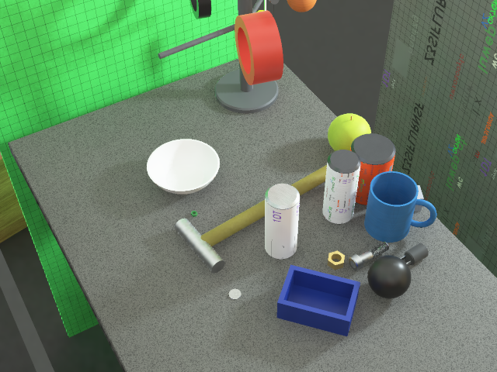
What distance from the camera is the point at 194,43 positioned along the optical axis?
4.327ft

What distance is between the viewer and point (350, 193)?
3.925 ft

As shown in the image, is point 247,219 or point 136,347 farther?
point 247,219

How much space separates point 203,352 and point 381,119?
1.064 meters

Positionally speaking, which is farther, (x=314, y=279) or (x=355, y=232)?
(x=355, y=232)

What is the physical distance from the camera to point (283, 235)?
3.786ft

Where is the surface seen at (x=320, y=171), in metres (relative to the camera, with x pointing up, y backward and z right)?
(0.025, -1.304, 0.127)

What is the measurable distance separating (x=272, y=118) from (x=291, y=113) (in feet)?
0.133

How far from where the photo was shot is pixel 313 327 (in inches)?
43.99

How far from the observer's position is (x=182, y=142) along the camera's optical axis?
1.346 m

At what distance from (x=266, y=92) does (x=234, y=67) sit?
0.119 m

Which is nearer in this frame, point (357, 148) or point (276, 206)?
point (276, 206)

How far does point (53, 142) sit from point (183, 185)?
0.282 meters

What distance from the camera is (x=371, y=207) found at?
1195 mm

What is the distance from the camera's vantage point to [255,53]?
1.135 meters

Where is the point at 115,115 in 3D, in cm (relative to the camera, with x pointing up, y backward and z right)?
(13.8, -144.8, -26.2)

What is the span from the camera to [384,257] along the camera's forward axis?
1.130m
